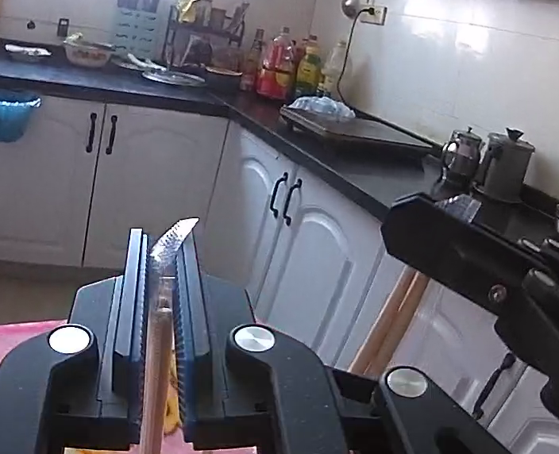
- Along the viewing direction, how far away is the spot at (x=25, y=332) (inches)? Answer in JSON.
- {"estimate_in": 22.5}
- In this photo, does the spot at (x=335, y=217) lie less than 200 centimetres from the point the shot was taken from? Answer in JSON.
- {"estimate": true}
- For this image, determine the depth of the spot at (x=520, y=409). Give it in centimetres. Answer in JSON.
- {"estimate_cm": 65.5}
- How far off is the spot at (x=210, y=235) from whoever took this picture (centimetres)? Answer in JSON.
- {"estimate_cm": 168.5}
